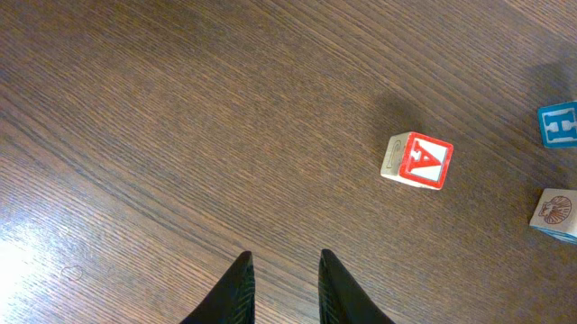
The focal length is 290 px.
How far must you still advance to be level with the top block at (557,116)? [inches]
Roughly 5in.
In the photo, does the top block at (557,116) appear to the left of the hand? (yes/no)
no
